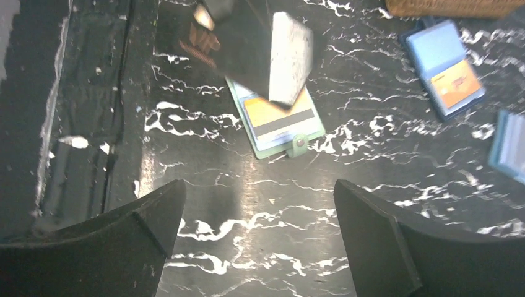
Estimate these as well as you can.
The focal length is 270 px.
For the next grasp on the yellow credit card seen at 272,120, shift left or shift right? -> Right.
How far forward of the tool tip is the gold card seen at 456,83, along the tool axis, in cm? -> About 27.3 cm.
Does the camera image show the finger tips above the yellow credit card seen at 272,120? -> No.
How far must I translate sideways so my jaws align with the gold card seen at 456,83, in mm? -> Right by 317 mm.
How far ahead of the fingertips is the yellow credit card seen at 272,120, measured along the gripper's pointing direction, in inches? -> About 6.9 in.
